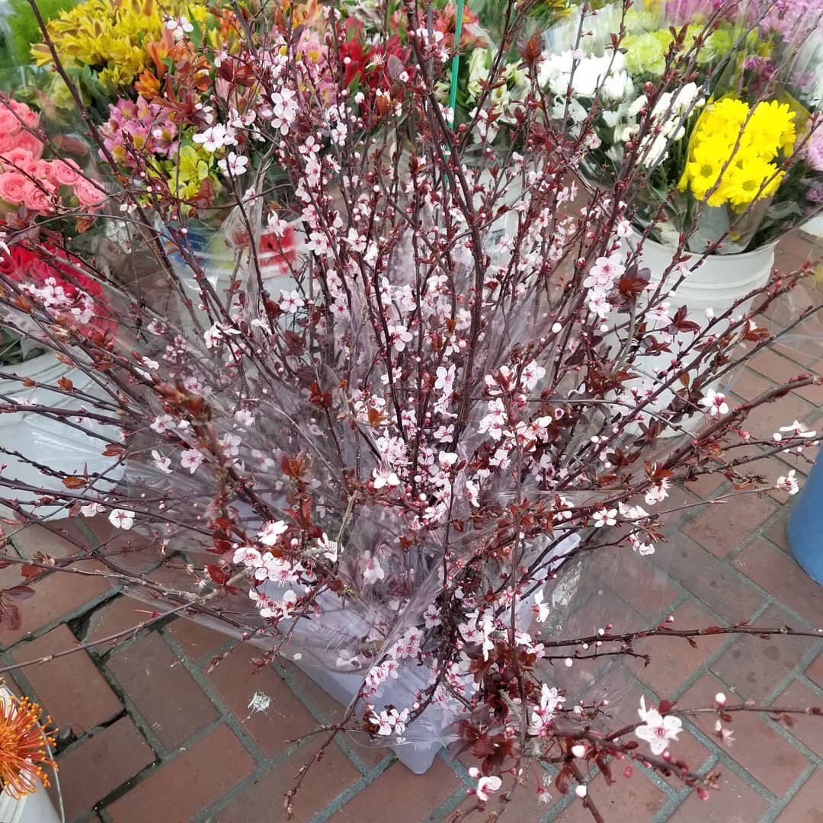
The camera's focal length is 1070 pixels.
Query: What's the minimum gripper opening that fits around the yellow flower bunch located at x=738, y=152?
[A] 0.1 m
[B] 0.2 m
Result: [B]
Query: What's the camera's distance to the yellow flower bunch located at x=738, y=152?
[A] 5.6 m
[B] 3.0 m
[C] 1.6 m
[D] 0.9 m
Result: [C]
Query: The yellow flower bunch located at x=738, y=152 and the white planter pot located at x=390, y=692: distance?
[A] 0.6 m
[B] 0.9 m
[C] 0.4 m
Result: [B]
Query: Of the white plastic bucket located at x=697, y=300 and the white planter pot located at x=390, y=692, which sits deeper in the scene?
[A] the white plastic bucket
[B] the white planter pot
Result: [A]
